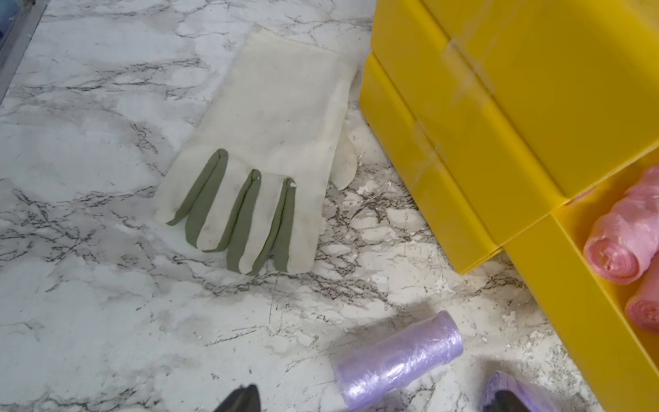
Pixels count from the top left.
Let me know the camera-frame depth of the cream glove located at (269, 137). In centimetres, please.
around 34.6 centimetres
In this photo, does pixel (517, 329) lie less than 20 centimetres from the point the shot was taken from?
no
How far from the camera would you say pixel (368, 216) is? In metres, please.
around 0.325 metres
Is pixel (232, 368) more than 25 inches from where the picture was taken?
no
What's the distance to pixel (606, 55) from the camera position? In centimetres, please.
around 12.5 centimetres
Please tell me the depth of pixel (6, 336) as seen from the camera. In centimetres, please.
around 27.3 centimetres
